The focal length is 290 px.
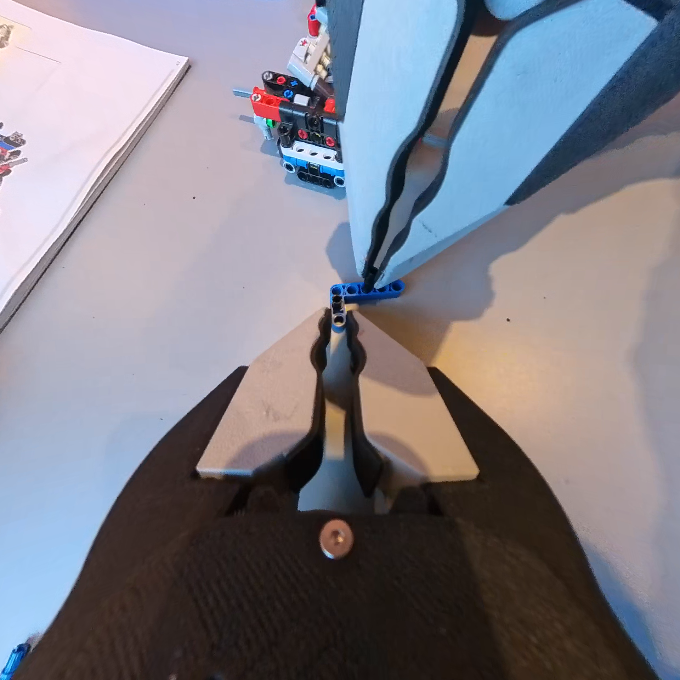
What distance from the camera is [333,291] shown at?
15.1cm

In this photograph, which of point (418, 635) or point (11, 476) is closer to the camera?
point (418, 635)

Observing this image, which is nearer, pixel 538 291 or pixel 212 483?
pixel 212 483

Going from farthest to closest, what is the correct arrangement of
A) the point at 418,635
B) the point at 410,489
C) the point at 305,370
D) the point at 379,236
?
the point at 379,236
the point at 305,370
the point at 410,489
the point at 418,635

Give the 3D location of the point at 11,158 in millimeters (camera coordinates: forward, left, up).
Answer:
(180, 208, 114)

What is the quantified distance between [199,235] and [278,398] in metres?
0.133

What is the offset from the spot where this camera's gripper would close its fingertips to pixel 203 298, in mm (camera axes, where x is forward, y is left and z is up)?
(7, 76, 8)

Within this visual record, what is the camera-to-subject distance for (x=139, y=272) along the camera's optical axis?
164mm

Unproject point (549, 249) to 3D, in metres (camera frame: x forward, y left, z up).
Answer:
(0.160, -0.118, 0.051)

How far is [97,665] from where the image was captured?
0.038 m

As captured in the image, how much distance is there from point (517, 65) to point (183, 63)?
0.760 ft

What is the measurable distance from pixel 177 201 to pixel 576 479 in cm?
26.0

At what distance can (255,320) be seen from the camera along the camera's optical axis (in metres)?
0.155

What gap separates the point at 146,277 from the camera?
163 millimetres

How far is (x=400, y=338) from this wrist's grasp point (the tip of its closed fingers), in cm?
3.5

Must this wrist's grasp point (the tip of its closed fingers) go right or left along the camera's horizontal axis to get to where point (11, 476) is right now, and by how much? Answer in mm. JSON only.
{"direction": "left", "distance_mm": 160}

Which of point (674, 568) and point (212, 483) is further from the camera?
point (674, 568)

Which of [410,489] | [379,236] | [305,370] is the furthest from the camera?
[379,236]

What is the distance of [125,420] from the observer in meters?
0.144

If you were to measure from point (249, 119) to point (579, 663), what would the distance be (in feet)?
0.843

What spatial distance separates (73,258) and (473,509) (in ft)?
0.750

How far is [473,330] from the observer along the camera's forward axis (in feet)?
0.494

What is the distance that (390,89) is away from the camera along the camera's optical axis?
8.1 cm

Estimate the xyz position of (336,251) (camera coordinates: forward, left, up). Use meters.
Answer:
(0.164, 0.002, 0.051)

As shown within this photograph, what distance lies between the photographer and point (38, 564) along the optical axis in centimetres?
13.0

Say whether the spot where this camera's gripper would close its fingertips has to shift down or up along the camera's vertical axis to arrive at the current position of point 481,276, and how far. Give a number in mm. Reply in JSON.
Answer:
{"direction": "up", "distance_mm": 20}

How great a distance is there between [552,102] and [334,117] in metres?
0.105
